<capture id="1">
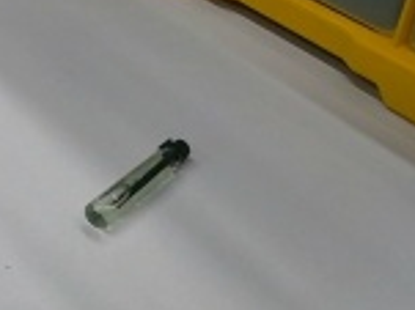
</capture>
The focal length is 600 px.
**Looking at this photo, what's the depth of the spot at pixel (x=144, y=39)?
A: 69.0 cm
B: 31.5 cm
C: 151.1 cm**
B

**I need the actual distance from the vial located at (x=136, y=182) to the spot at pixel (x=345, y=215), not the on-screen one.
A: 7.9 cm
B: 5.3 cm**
A

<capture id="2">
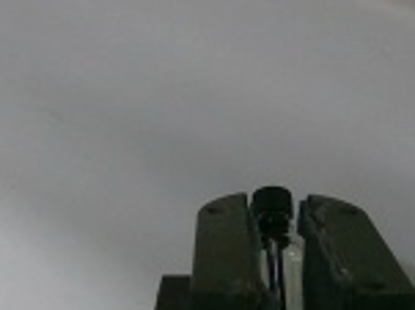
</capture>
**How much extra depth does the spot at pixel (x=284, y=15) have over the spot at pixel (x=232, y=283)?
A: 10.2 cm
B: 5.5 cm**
A

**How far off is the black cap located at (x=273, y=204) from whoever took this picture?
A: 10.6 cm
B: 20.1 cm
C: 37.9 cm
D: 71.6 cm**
A

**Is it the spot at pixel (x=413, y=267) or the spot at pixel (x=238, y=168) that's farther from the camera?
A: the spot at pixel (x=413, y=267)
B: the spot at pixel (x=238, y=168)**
B

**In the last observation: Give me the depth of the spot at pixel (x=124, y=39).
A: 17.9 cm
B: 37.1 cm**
A

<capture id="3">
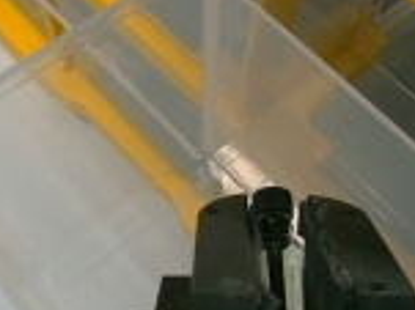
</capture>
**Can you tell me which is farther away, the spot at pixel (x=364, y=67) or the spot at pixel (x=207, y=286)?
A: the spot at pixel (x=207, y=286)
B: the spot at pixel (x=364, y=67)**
B

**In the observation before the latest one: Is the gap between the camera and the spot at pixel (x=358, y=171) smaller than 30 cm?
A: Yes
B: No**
A

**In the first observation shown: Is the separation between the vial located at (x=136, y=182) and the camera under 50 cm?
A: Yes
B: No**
A

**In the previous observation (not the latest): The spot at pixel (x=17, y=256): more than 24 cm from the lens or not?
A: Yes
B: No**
B

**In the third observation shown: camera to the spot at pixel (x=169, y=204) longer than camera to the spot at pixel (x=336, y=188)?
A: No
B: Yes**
B

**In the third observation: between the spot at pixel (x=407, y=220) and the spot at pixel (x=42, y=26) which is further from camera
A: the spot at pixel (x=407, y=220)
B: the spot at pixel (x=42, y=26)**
B

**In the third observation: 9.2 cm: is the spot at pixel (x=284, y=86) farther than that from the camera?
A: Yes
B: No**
A

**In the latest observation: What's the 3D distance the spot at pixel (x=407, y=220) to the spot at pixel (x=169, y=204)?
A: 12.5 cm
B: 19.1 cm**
B

